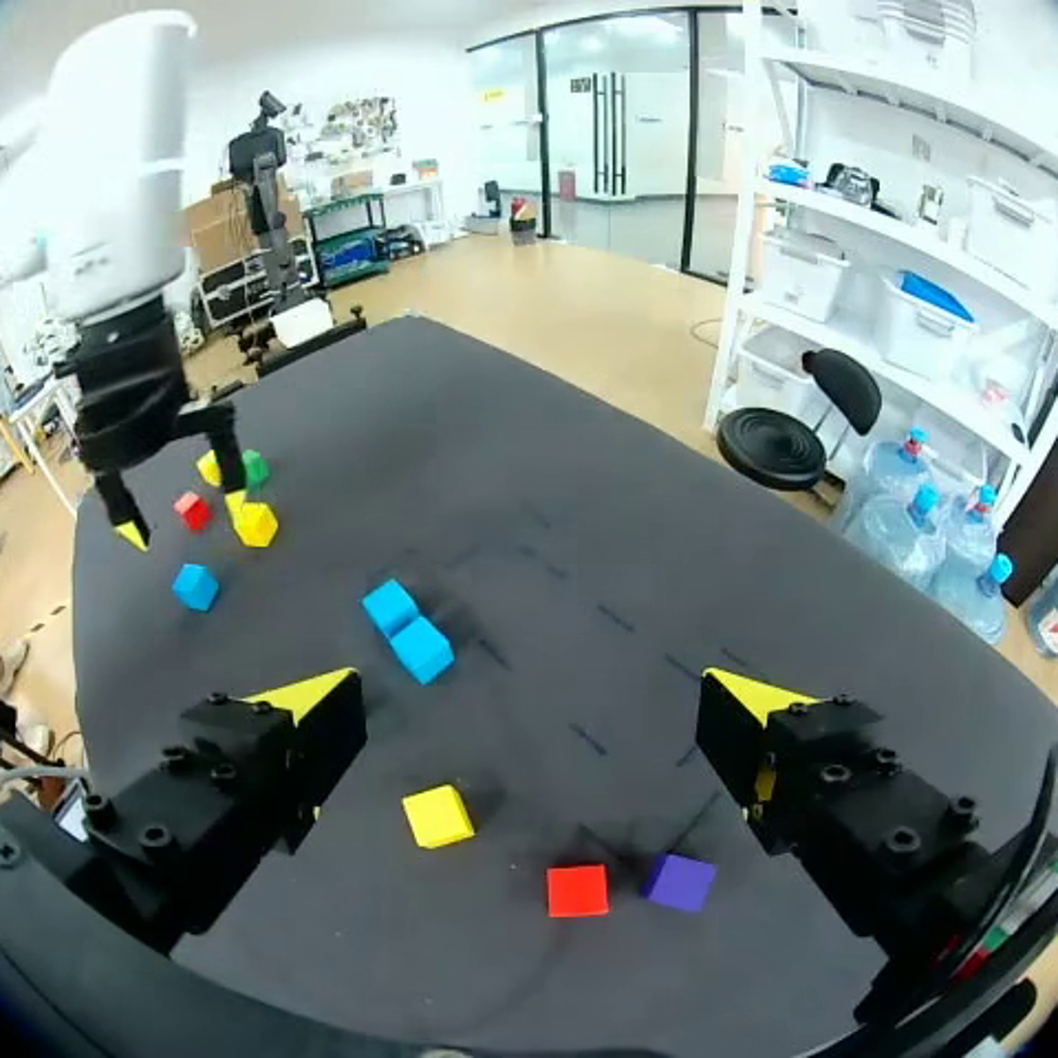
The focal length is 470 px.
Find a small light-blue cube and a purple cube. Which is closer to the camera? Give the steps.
Small light-blue cube: at (424, 649), depth ≈ 29.3 cm
Purple cube: at (682, 880), depth ≈ 18.4 cm
Comparison: 18.4 < 29.3
Closer: purple cube
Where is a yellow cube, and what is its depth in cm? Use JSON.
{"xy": [437, 816], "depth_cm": 21.4}
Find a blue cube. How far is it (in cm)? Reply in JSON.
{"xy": [197, 589], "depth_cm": 32.6}
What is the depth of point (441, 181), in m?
3.539
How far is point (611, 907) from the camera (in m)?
0.196
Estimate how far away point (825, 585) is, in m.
0.350
